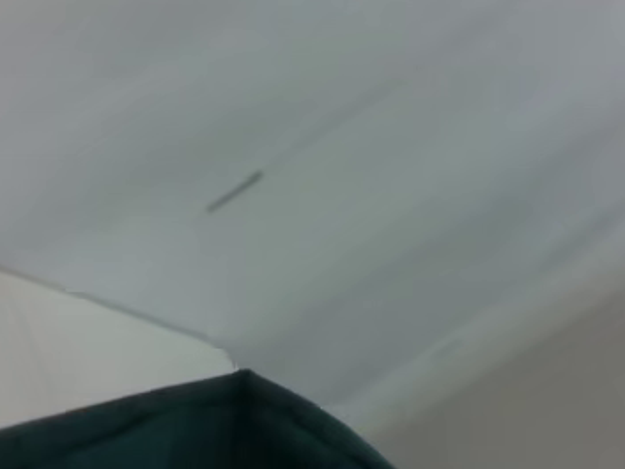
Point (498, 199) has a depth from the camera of 37.4 in.
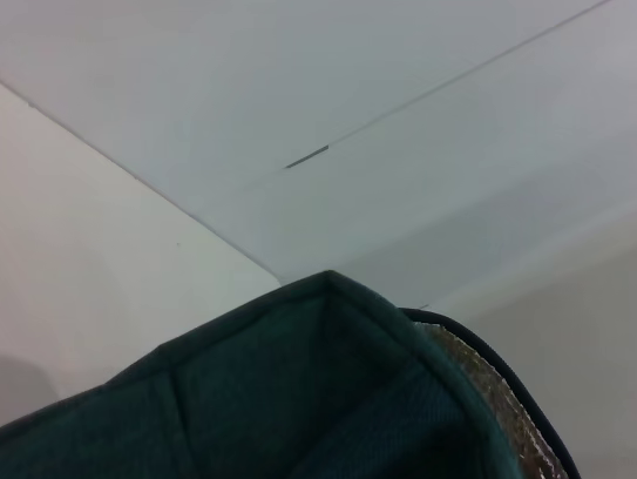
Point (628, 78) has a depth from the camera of 29.3 in.
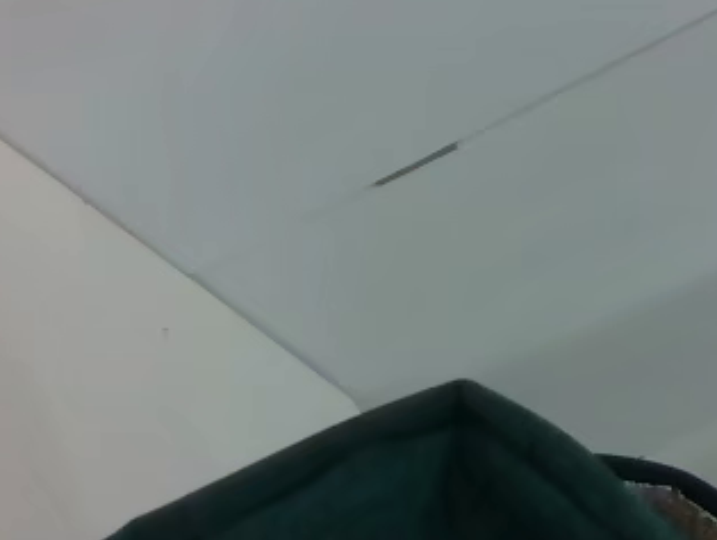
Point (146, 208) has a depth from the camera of 23.7 in.
